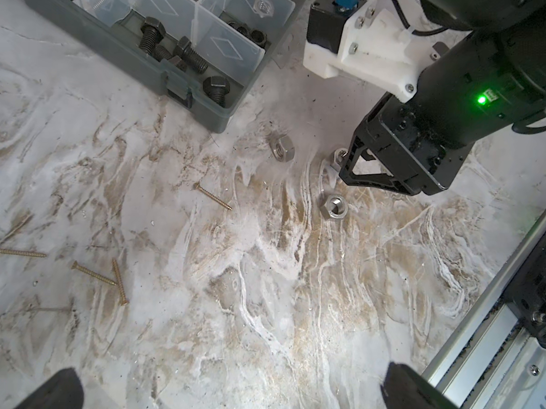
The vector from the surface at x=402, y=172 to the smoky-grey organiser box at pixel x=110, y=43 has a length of 10.3 inches.
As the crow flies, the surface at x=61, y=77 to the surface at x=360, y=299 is 13.9 inches.
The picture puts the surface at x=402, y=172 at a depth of 9.0 inches.
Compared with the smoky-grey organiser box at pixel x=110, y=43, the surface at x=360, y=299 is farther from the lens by 2.2 inches.
